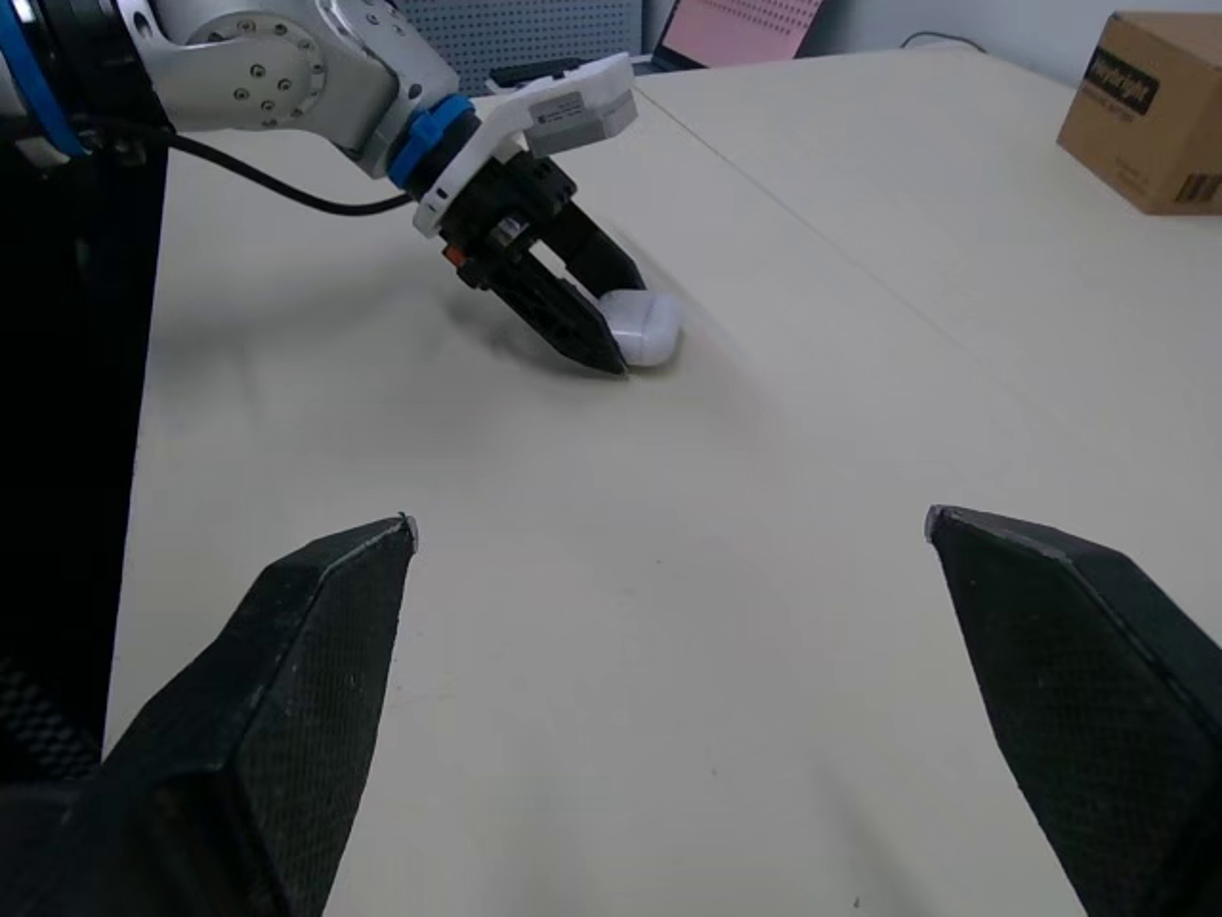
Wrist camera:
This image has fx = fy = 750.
Is the earbud small enough across to fit a 50 millimeters opening? Return JSON. -> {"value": true}
